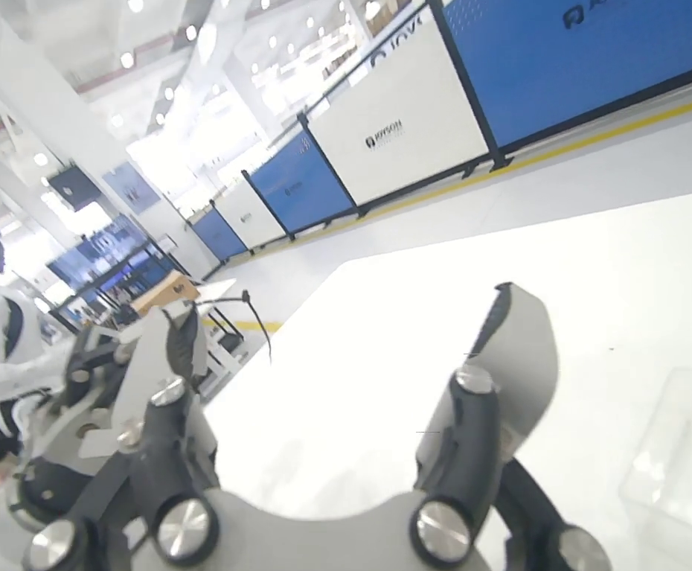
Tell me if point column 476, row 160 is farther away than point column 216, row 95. No.
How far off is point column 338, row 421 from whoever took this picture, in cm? About 40 centimeters.
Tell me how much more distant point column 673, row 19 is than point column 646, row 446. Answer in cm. About 128 centimeters.
